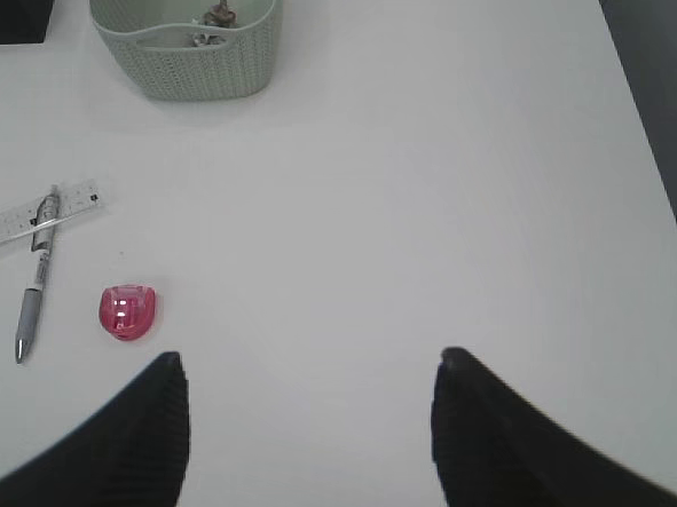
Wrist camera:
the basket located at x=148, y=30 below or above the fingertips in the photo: above
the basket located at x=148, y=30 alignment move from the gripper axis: left by 11 centimeters; up by 5 centimeters
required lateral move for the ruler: left
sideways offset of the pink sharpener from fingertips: left by 13 centimeters
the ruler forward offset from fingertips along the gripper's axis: 33 centimeters
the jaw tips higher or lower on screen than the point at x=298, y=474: higher
